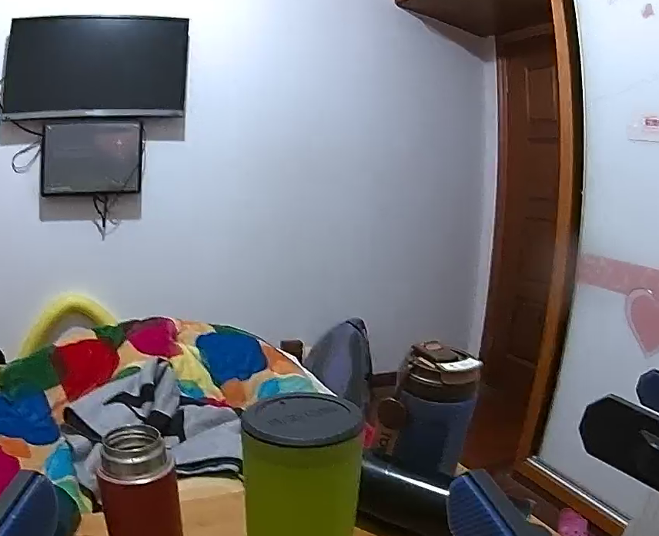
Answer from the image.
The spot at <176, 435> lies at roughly 0.8 m from the camera.
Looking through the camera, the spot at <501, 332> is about 2.6 m away.
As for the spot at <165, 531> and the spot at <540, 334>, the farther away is the spot at <540, 334>.
